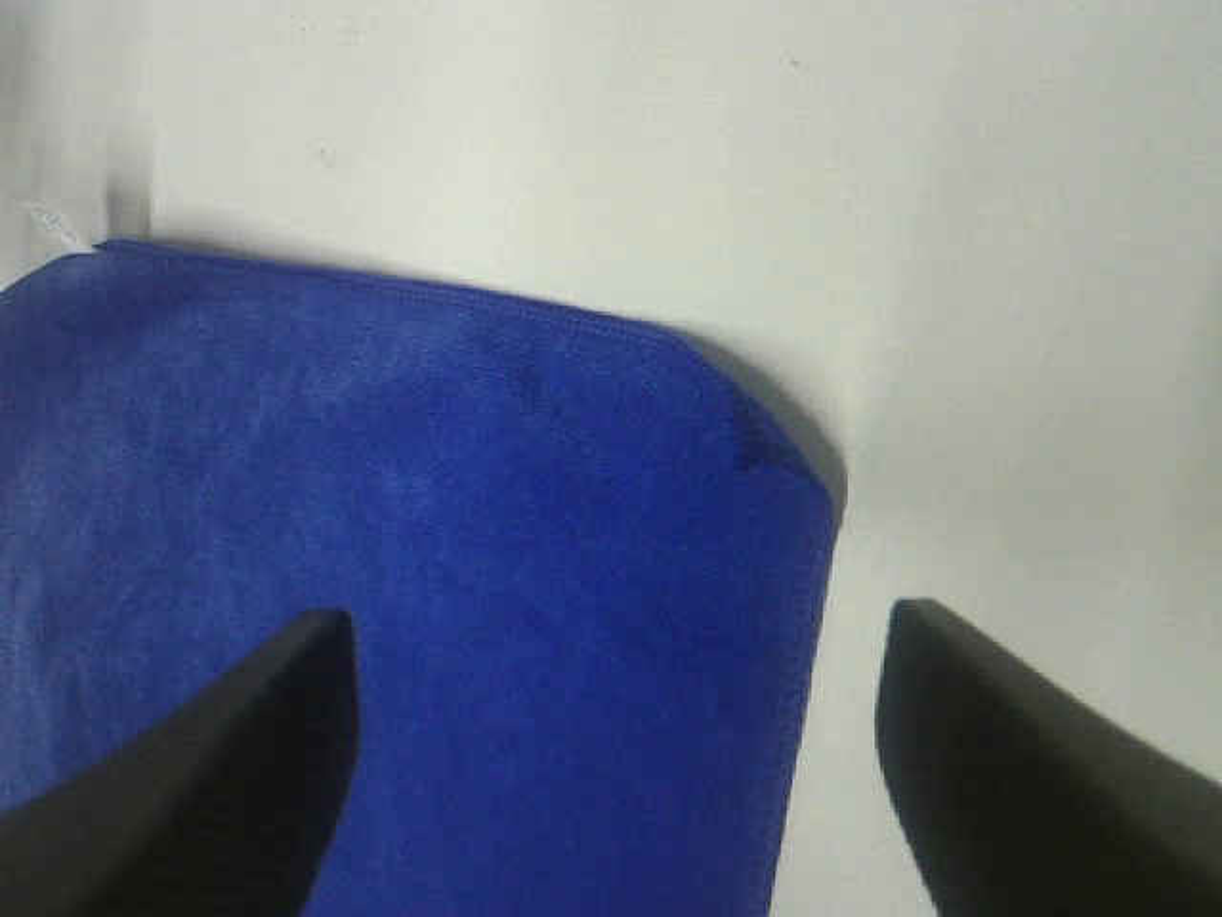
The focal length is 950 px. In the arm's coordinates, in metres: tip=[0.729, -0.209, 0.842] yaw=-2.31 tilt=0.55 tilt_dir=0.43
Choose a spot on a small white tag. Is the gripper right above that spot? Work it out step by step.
Small white tag: at (52, 224)
Where the gripper would land: (828, 506)
Offset right in the picture ~ -0.289 m
Offset up in the picture ~ 0.063 m
Picture right, in the arm's axes = (cos(yaw), sin(yaw)) = (cos(-2.31), sin(-2.31)) = (-0.674, -0.739)
Picture up, in the arm's axes = (-sin(yaw), cos(yaw)) = (0.739, -0.674)
Move = offset right * picture right + offset up * picture up = -0.289 * (-0.674, -0.739) + 0.063 * (0.739, -0.674) = (0.241, 0.171) m
Goal = tip + move = (0.729, -0.209) + (0.241, 0.171) = (0.970, -0.038) m
Distance to move = sqrt(0.241**2 + 0.171**2) = 0.296 m
Lined up (within 0.02 m)? 0.296 >= 0.02, so no
